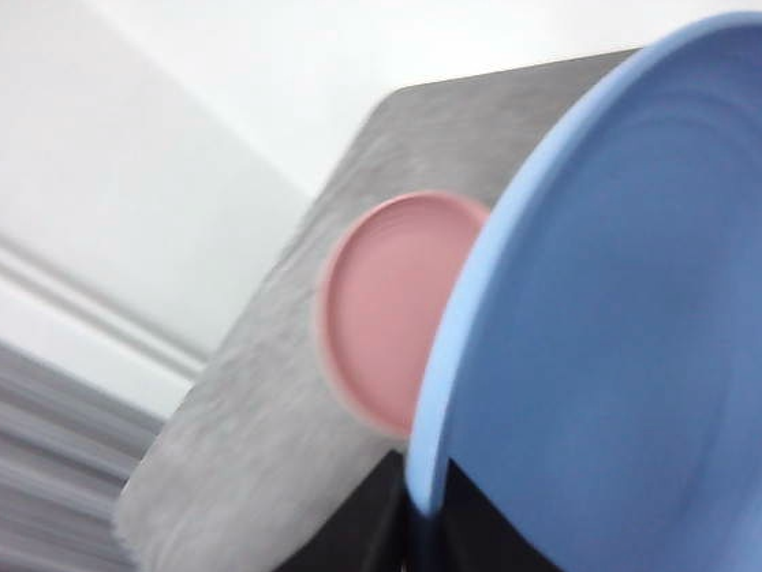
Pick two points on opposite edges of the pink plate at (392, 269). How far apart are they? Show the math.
Real span ≈ 17.4 cm
Opposite edges: (347, 403), (424, 191)
Apparent span = √((424 - 347)² + (403 - 191)²) = 226 px
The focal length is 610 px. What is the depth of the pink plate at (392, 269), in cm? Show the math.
Depth = focal length · real span / apparent span = 610 · 17.4 / 226 = 47.0 cm
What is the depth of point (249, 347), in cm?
86.1
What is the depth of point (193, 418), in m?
0.853
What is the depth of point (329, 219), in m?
0.909
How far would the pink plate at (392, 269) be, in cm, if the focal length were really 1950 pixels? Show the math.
Depth = focal length · real span / apparent span = 1950 · 17.4 / 226 = 150.1 cm
